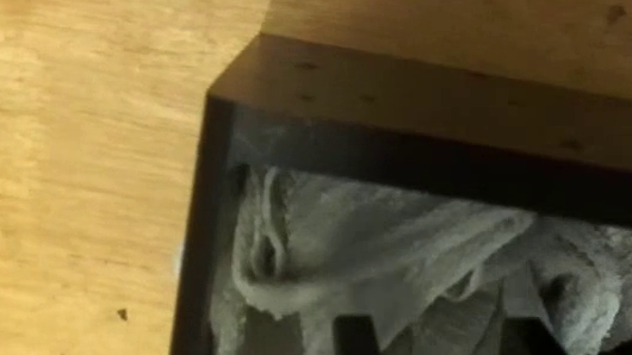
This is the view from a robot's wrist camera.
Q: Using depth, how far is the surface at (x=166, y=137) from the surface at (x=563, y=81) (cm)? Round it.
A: 13 centimeters
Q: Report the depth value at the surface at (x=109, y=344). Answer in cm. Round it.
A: 30 centimeters
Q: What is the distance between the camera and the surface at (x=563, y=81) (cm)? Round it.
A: 28 centimeters
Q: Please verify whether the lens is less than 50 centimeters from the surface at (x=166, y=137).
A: Yes
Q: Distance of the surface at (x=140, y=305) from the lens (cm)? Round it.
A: 30 centimeters
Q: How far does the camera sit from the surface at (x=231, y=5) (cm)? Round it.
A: 28 centimeters
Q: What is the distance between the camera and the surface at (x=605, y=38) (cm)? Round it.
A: 28 centimeters
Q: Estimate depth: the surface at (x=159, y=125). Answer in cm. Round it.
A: 29 centimeters
